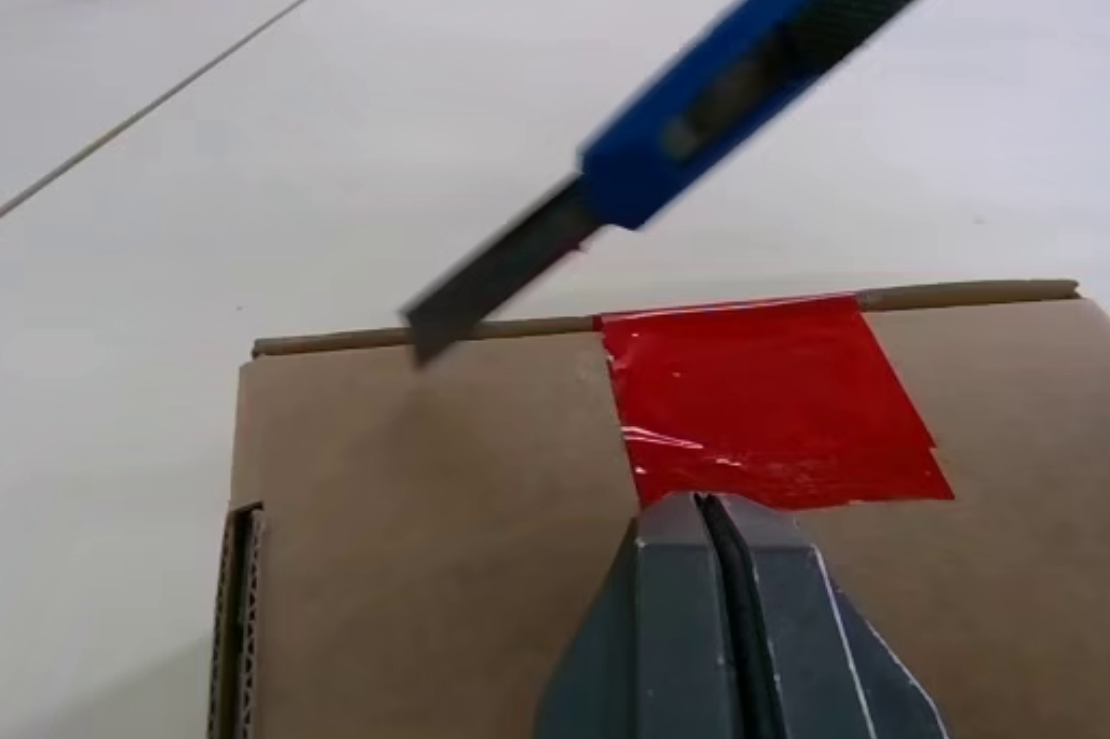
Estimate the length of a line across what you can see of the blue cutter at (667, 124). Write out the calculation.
Physical size ≈ 1.3 cm
Edge pixels: (640, 93), (706, 169)
Apparent size = √((706 - 640)² + (169 - 93)²) = 101 px
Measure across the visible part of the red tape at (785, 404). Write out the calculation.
Physical size ≈ 4.6 cm
Edge pixels: (619, 417), (909, 396)
Apparent size = √((909 - 619)² + (417 - 396)²) = 291 px
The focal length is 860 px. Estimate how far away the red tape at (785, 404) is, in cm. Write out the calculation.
Depth = focal length · physical size / apparent size = 860 · 4.6 / 291 = 13.6 cm
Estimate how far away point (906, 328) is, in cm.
14.6
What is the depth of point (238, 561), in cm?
10.4
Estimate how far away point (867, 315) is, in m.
0.147
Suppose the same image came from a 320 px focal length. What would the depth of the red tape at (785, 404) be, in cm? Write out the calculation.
Depth = focal length · physical size / apparent size = 320 · 4.6 / 291 = 5.1 cm
